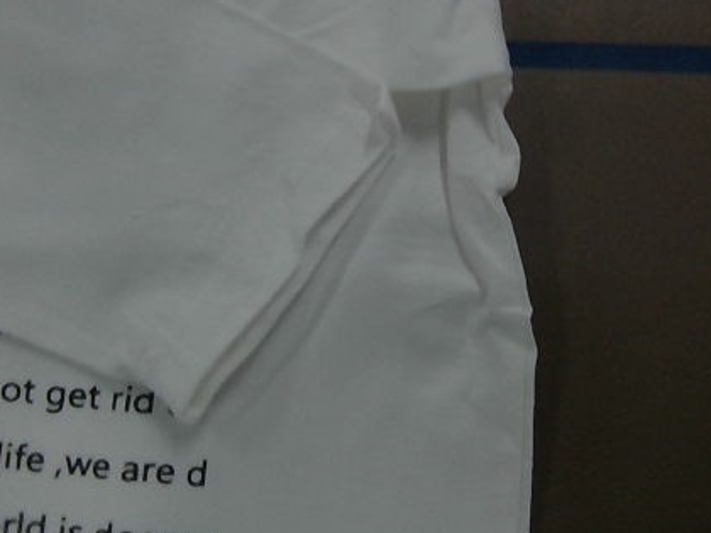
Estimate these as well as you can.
The distance between the lens and point [129, 379] is twenty-six centimetres.
Seen from the camera, point [476, 525] lies at a depth of twenty-five centimetres.
In this image, the depth of point [500, 32] is roughly twenty-five centimetres.
